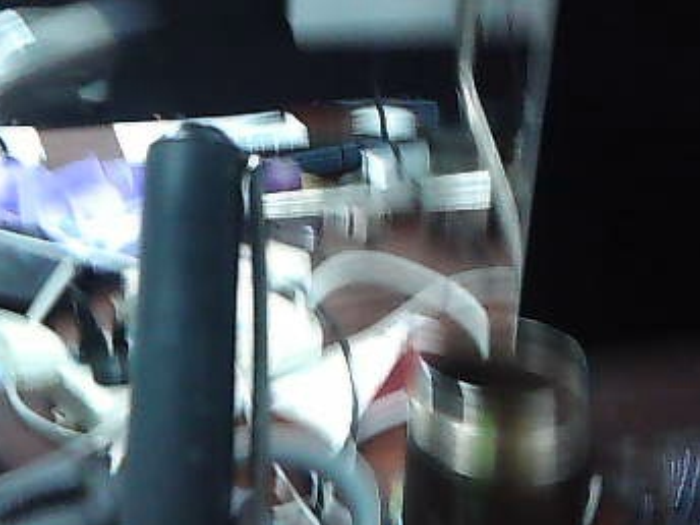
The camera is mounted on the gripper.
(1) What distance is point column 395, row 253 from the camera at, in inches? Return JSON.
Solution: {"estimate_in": 37.0}
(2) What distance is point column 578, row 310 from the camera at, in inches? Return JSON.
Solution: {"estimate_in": 18.4}
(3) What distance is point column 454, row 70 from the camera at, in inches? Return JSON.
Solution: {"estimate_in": 38.1}
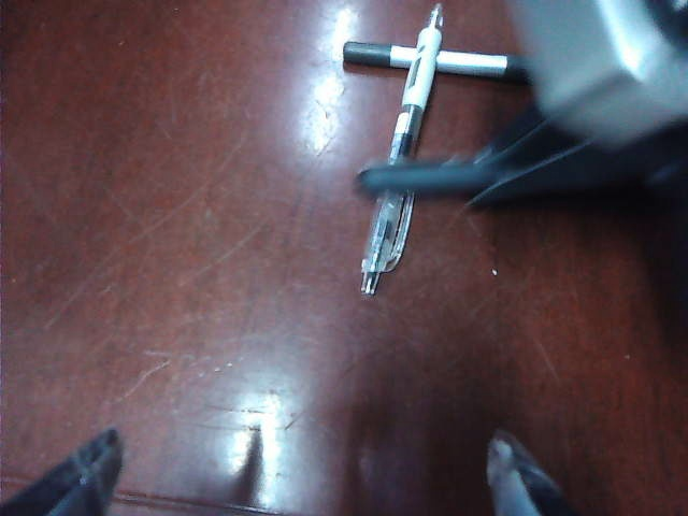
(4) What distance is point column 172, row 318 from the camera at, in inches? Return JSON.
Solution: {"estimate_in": 7.9}
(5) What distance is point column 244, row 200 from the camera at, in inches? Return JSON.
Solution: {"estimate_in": 8.6}
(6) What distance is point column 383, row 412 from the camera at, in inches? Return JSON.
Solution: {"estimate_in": 7.4}
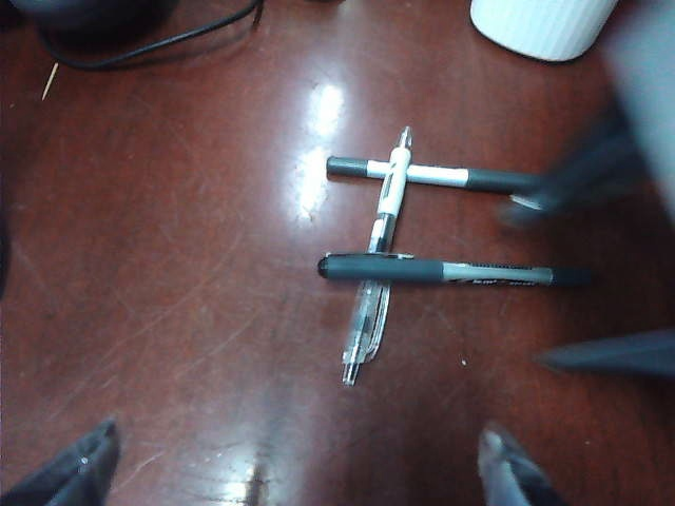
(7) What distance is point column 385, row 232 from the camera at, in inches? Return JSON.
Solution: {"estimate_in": 9.6}
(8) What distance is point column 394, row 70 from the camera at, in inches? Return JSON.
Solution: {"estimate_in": 12.1}
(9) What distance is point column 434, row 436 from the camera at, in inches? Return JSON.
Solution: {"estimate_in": 8.3}
